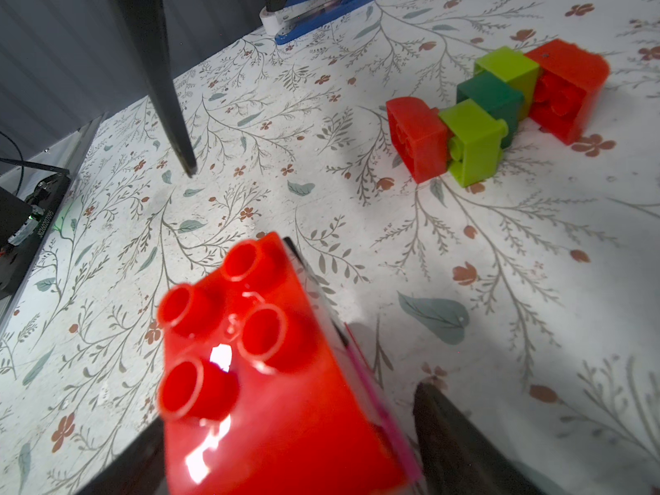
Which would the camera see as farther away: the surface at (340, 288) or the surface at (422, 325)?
The surface at (340, 288)

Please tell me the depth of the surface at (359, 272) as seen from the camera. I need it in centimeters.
~16.3 cm

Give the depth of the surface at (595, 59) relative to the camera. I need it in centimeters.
~15.1 cm

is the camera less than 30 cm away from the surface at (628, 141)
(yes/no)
Yes

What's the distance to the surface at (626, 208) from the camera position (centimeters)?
~13.8 cm

